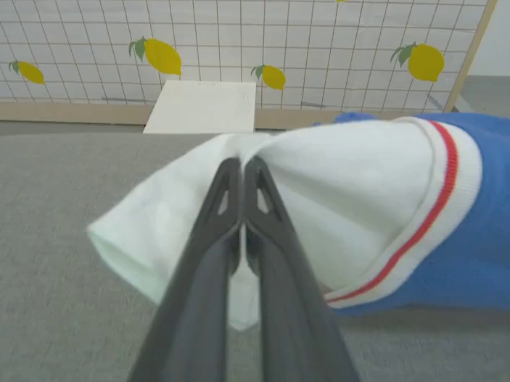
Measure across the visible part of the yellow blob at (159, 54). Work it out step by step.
Actual size ≈ 11.3 cm
Edges: (135, 40), (180, 67)
Size in the image = √((180 - 135)² + (67 - 40)²) = 52 px
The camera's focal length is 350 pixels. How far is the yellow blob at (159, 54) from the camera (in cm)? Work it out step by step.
Depth = focal length × actual size / size in the image = 350 × 11.3 / 52 = 76.1 cm
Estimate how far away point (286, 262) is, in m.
0.067
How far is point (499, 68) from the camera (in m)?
0.956
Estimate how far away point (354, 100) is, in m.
0.838
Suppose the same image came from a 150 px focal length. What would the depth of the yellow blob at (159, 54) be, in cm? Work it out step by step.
Depth = focal length × actual size / size in the image = 150 × 11.3 / 52 = 32.6 cm
